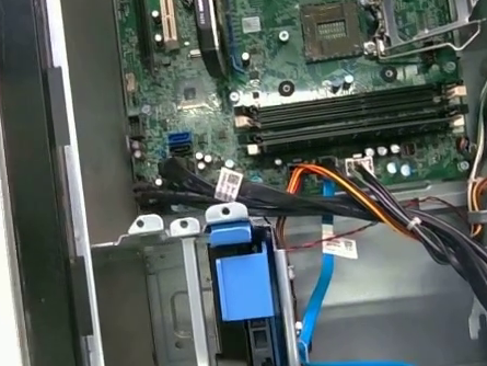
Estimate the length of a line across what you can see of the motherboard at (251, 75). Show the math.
True size ≈ 24.6 cm
Opposite edges: (124, 75), (460, 75)
Size in pixels = 460 - 124 = 336 px
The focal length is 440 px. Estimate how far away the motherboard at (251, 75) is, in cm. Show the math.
Distance from the camera = focal length * true size / size in pixels = 440 * 24.6 / 336 = 32.2 cm
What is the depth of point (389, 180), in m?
0.313
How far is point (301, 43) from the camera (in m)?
0.319
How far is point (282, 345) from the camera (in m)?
0.190
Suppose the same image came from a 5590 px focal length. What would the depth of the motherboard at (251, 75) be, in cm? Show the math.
Distance from the camera = focal length * true size / size in pixels = 5590 * 24.6 / 336 = 409.3 cm
